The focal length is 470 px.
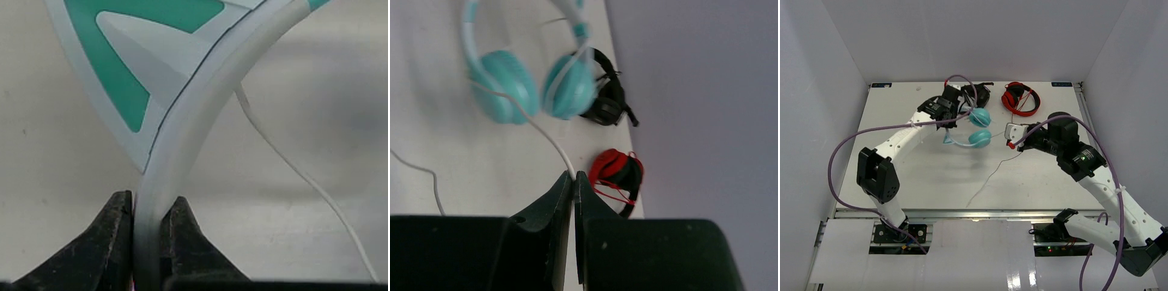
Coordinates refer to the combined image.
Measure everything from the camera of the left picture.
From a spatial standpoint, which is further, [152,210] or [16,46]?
[16,46]

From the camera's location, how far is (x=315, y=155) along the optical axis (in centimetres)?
30.0

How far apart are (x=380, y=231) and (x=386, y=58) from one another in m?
0.109

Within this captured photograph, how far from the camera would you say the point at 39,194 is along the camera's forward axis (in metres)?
0.326

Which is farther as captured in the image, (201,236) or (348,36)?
(348,36)

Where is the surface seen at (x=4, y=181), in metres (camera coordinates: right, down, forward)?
(-0.135, 0.026, 0.328)

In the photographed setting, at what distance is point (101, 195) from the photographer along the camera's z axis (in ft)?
1.054

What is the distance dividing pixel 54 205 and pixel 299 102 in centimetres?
18.0

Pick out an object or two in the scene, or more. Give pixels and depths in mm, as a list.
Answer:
- teal cat ear (119, 41): 115 mm

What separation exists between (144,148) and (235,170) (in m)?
0.192

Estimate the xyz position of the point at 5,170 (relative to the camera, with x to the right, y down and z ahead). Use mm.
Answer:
(-134, 18, 326)

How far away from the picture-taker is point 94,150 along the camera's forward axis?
1.038 feet

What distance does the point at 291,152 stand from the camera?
0.991 feet

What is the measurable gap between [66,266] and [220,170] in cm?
22.7

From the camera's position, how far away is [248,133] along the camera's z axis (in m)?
0.303

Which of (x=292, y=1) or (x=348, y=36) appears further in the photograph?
(x=348, y=36)

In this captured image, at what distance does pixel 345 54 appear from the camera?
0.288 meters

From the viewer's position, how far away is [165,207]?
0.121 metres
